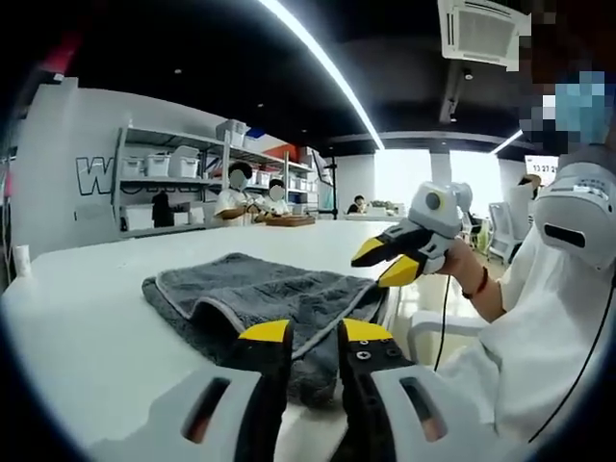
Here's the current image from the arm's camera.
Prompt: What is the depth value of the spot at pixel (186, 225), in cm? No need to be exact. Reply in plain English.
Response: Its depth is about 214 cm.

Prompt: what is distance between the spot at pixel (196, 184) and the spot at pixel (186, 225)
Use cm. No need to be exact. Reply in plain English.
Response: That's roughly 64 cm.

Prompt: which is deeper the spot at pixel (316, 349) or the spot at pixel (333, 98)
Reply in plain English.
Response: The more distant is the spot at pixel (333, 98).

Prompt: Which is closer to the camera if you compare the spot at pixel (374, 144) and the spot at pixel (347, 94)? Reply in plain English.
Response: Pretty sure it's the spot at pixel (347, 94).

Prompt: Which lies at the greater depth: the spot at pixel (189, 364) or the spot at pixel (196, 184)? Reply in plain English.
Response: The spot at pixel (196, 184) is more distant.

